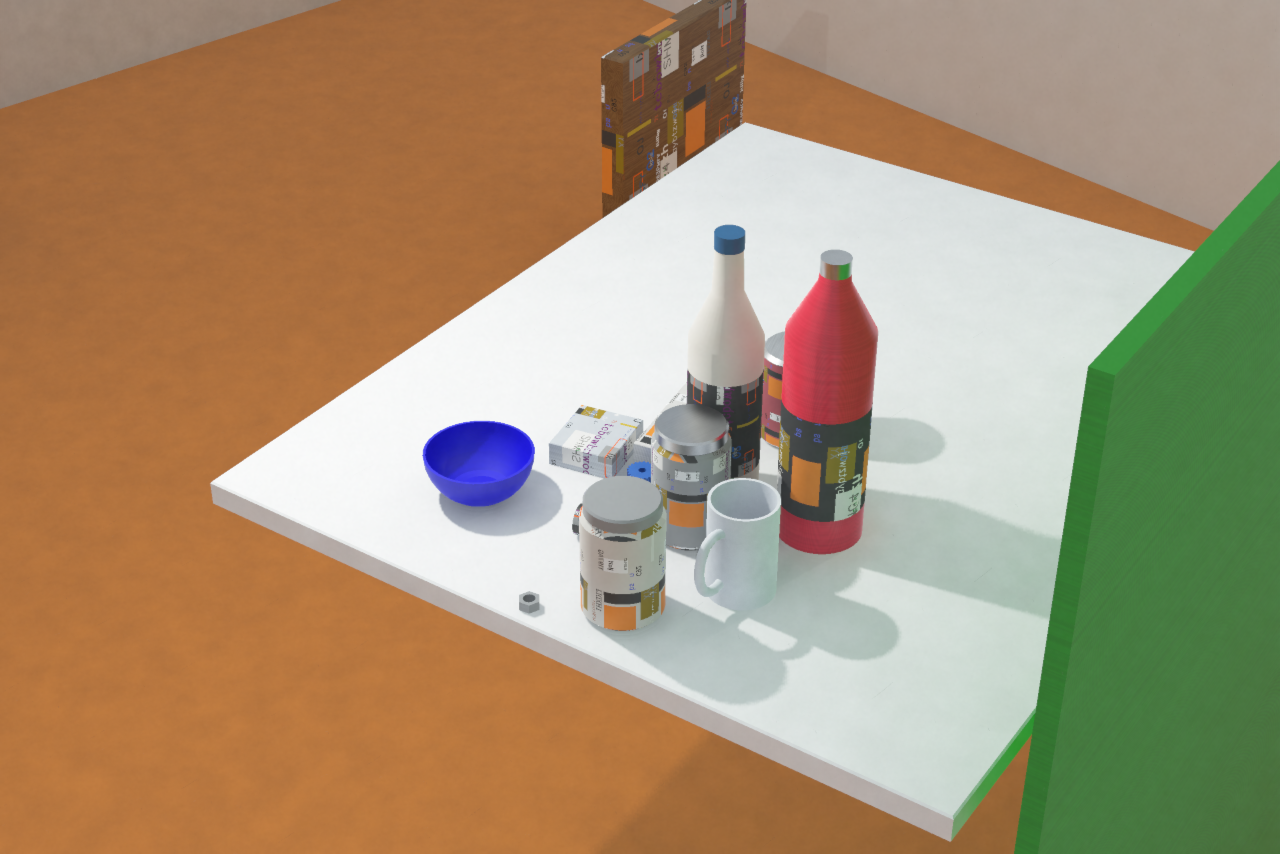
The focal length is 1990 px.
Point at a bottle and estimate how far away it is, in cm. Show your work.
Location: (729, 353)
Edge pixels: (688, 350), (763, 353)
Size in the image = √((763 - 688)² + (353 - 350)²) = 75 px
Real size ≈ 7.3 cm
Depth = focal length × real size / size in the image = 1990 × 7.3 / 75 = 193.7 cm
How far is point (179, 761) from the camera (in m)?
3.037
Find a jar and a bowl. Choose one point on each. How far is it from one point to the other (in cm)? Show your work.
Jar: at (689, 468), depth ≈ 191.1 cm
Bowl: at (479, 461), depth ≈ 208.1 cm
Offset across the image ≈ 21.6 cm
Depth offset = 208.1 - 191.1 = 17.0 cm
Total distance = √(offset across the image² + depth offset²) = √(21.6² + 17.0²) = 27.5 cm
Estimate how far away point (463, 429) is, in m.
2.073
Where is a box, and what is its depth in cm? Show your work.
Location: (595, 442)
Edge pixels: (558, 432), (632, 451)
Size in the image = √((632 - 558)² + (451 - 432)²) = 76 px
Real size ≈ 8.1 cm
Depth = focal length × real size / size in the image = 1990 × 8.1 / 76 = 212.1 cm
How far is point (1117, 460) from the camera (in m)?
1.436
